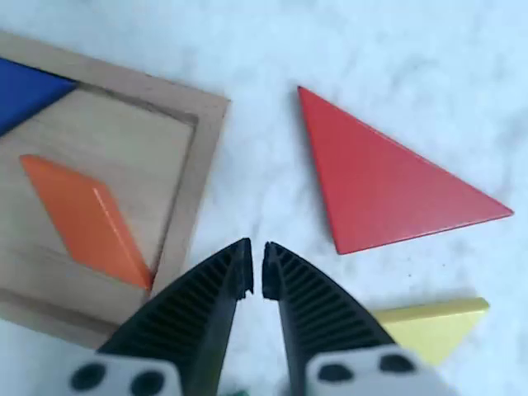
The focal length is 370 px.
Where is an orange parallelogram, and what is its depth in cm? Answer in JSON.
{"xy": [82, 219], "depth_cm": 15.4}
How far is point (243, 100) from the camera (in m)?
0.147
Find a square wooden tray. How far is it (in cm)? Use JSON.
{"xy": [195, 183], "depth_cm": 14.9}
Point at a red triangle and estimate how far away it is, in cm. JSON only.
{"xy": [379, 181], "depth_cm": 14.1}
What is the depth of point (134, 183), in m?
0.156
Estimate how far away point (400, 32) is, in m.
0.138
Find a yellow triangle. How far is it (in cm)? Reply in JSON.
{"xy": [429, 326], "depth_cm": 15.1}
